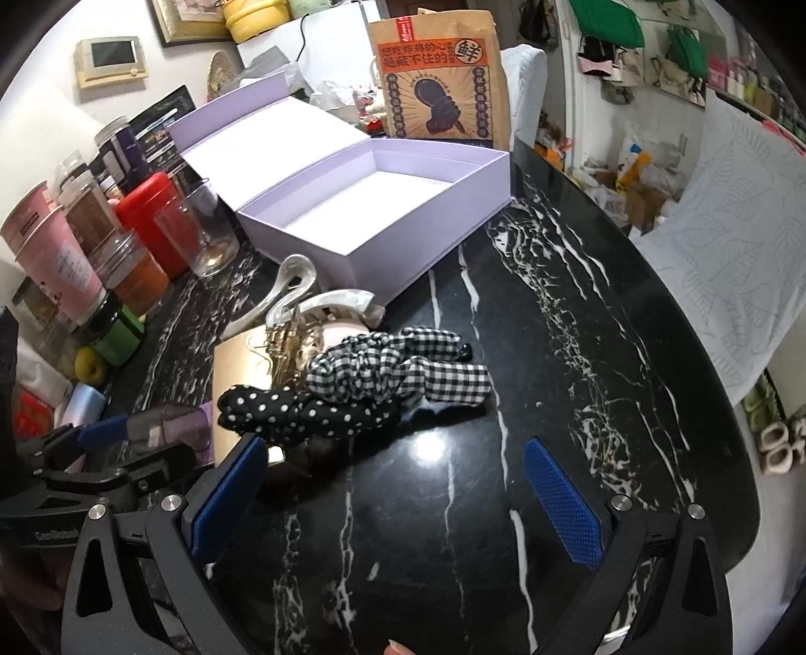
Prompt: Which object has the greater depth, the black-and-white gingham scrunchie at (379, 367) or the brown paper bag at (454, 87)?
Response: The brown paper bag sits farther back.

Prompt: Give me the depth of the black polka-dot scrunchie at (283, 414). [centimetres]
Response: Maybe 13.6 centimetres.

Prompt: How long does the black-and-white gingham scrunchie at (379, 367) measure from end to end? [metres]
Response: Estimated 0.093 metres.

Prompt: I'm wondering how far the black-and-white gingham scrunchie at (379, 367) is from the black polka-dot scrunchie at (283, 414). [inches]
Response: Estimated: 2.0 inches.

